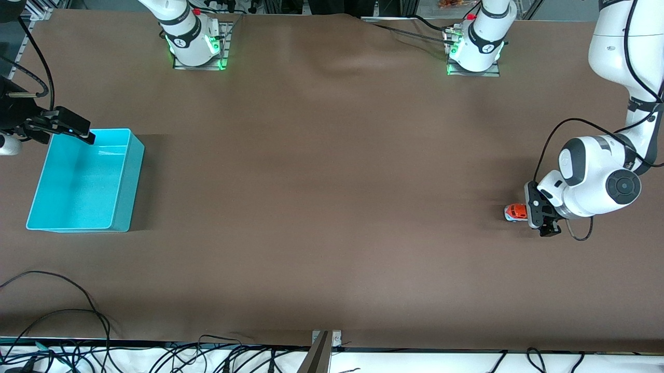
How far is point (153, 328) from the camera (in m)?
0.968
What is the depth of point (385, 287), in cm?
100.5
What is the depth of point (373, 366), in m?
0.946
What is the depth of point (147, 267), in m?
1.027
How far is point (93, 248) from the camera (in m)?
1.045
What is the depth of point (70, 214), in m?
1.078
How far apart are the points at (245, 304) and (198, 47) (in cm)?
89.2
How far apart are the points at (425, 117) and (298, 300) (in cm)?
74.2
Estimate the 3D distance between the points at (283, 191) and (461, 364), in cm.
72.7
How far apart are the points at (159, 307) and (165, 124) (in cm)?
61.1
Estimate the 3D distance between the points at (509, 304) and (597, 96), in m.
0.833
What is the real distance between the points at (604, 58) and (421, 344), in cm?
80.4
